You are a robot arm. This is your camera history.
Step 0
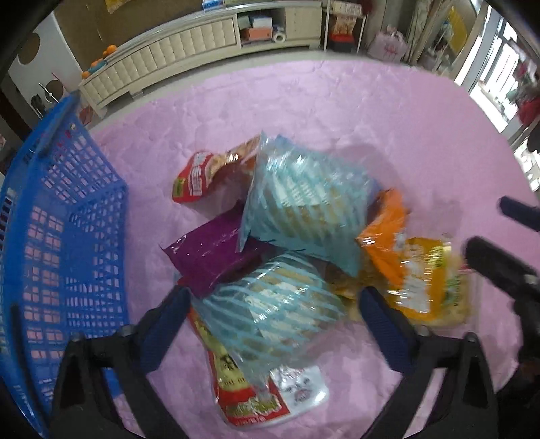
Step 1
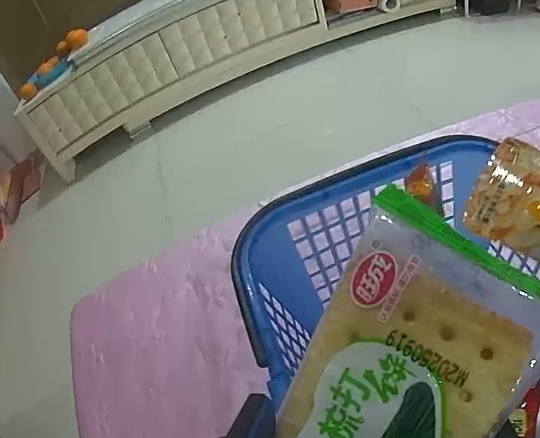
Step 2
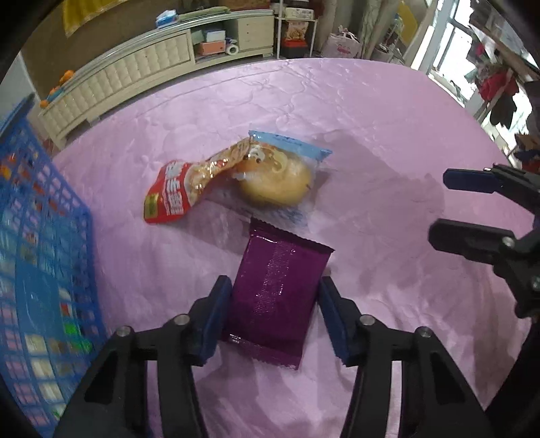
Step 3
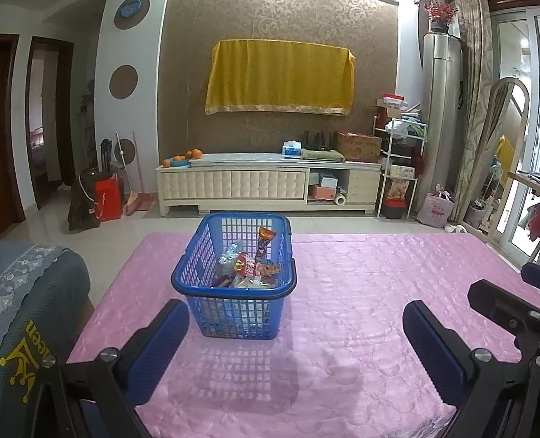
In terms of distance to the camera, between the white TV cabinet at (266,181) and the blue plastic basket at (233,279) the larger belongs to the white TV cabinet.
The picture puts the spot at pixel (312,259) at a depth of 60.5 cm.
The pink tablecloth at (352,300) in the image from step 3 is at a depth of 46.9 cm.
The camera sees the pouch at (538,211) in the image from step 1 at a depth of 11.8 cm.
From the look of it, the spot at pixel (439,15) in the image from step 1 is 148.2 cm from the camera.
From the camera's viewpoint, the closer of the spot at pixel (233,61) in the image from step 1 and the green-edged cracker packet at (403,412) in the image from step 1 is the green-edged cracker packet at (403,412) in the image from step 1.
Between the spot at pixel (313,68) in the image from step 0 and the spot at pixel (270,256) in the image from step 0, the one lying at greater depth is the spot at pixel (313,68) in the image from step 0.
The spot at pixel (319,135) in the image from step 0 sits 17.7 cm from the camera.
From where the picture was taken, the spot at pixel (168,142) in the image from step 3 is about 198.1 cm away.
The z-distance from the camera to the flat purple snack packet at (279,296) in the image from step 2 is 10.8 cm.
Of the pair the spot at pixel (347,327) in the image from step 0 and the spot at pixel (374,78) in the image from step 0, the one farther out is the spot at pixel (374,78) in the image from step 0.
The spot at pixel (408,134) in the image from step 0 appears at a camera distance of 17.9 cm.
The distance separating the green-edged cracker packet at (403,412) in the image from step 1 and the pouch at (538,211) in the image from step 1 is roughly 8.7 cm.
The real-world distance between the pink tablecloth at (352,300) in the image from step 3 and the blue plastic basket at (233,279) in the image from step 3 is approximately 24.0 cm.
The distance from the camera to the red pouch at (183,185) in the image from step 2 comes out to 13.4 cm.
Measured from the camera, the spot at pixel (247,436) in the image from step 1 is 8.0 cm away.
